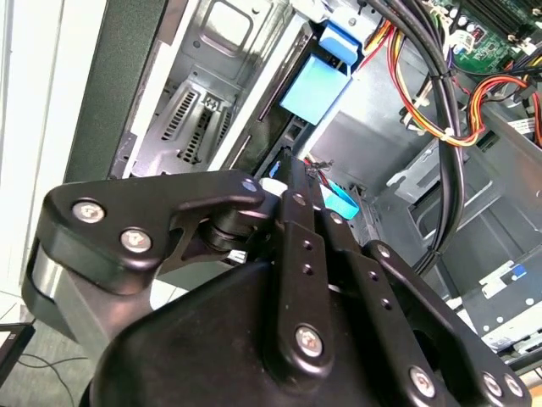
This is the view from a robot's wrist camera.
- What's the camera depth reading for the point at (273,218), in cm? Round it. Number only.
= 11
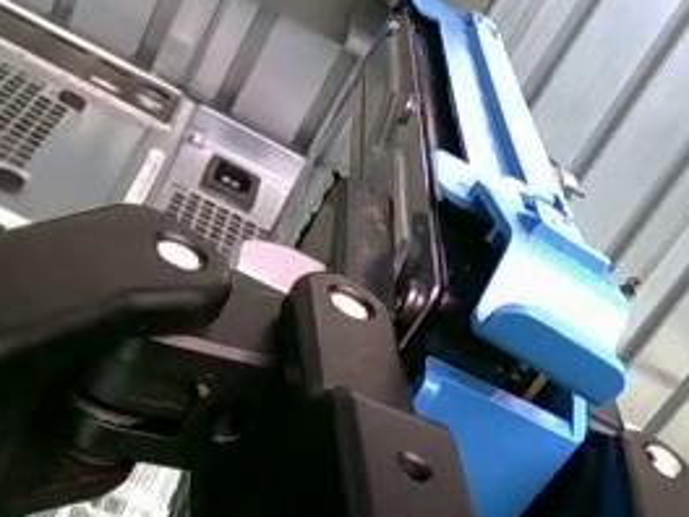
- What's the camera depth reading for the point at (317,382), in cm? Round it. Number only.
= 10
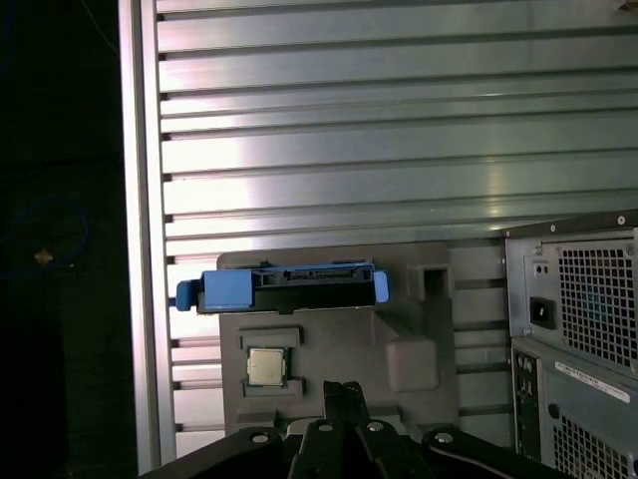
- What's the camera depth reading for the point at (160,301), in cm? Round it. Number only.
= 38
